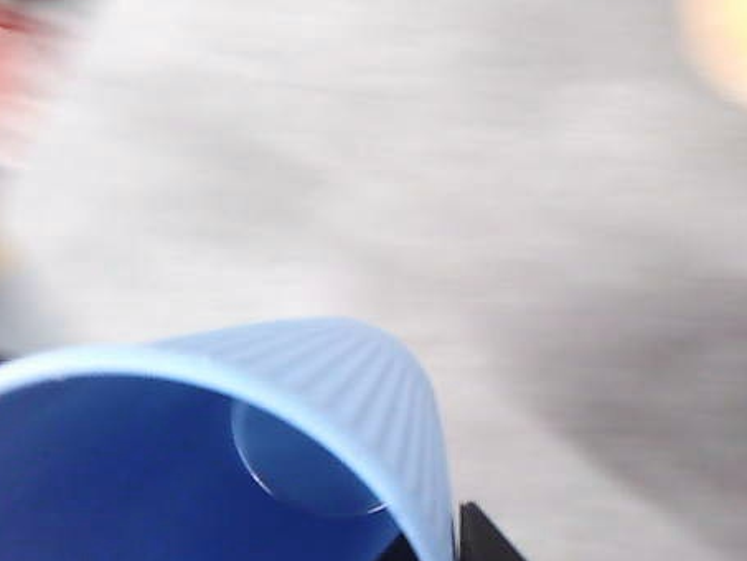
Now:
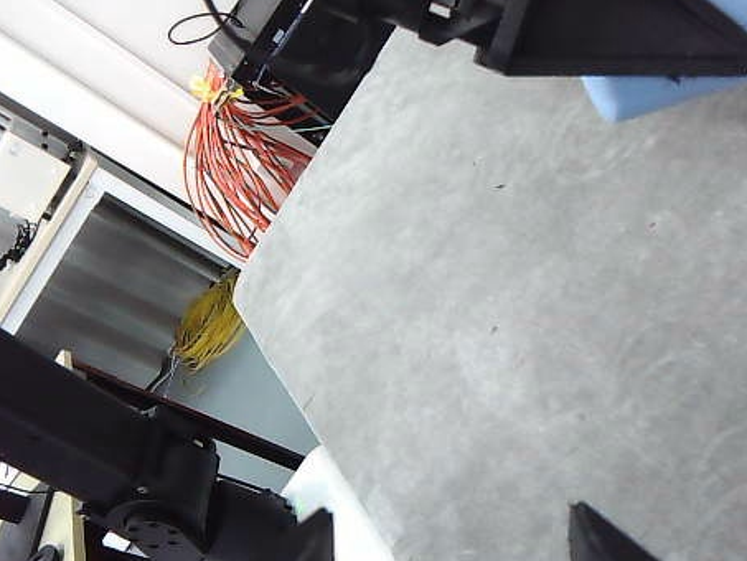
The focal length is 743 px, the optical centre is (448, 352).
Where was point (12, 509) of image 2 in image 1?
out of view
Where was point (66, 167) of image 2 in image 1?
out of view
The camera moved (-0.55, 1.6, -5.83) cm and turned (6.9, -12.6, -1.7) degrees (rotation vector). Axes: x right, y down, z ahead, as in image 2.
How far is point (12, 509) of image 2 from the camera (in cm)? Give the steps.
Same point in image 1: out of view, so can't triangulate
Estimated depth ≈ 105.2 cm
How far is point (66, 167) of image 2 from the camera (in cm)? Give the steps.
Same point in image 1: out of view, so can't triangulate
Estimated depth ≈ 228.3 cm
